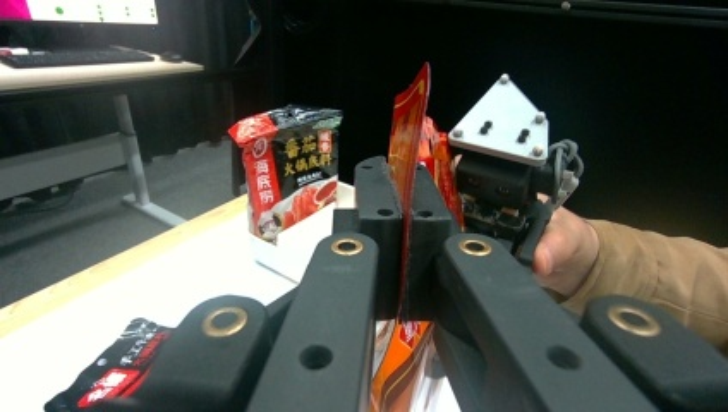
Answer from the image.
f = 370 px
- Between the spot at pixel <150, 42> and the spot at pixel <622, 340>, which is at greater depth? Return JSON.
- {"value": "spot at pixel <150, 42>"}
- i need the depth for the spot at pixel <90, 309>
Answer in feet. Return JSON.
- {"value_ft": 1.4}
- What depth does the camera see the spot at pixel <54, 79> at, in feet? Return JSON.
- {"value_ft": 3.4}
- What's the range from the camera to the spot at pixel <347, 57>, in feet? Return JSON.
- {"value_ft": 4.4}
- please estimate depth for the spot at pixel <157, 157>
Answer in feet. Return JSON.
- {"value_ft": 7.7}
- What's the distance to the spot at pixel <148, 127> from the camera position, in feet? Return JSON.
- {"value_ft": 7.3}
